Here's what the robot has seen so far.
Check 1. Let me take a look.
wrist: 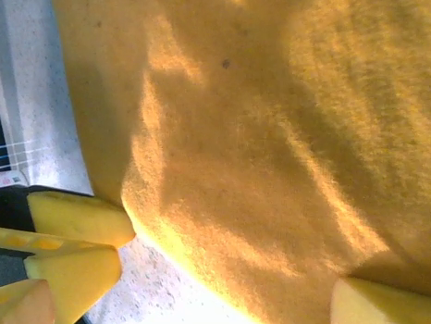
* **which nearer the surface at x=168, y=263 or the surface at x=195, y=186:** surface at x=195, y=186
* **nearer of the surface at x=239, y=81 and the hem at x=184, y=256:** surface at x=239, y=81
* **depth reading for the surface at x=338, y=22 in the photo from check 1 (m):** 0.082
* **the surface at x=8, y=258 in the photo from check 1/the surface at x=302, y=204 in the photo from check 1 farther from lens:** surface at x=8, y=258 in the photo from check 1
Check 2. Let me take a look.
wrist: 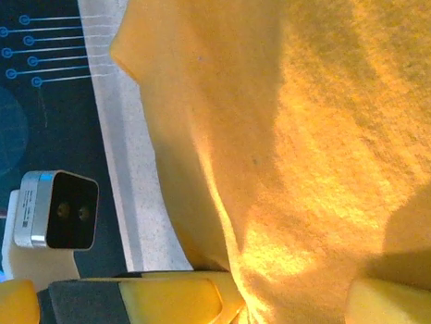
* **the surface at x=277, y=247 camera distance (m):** 0.126
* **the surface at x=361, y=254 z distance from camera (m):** 0.101
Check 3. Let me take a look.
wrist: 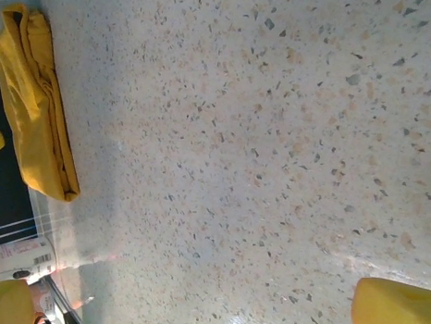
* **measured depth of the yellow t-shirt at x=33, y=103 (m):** 0.359
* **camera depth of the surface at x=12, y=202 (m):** 0.691
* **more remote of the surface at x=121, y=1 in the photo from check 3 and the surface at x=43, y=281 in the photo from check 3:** surface at x=43, y=281 in the photo from check 3
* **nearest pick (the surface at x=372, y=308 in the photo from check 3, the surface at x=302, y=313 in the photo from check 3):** surface at x=372, y=308 in the photo from check 3
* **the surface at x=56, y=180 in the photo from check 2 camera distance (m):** 0.190
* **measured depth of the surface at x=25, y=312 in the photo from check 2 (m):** 0.084
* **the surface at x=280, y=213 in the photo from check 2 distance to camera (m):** 0.122
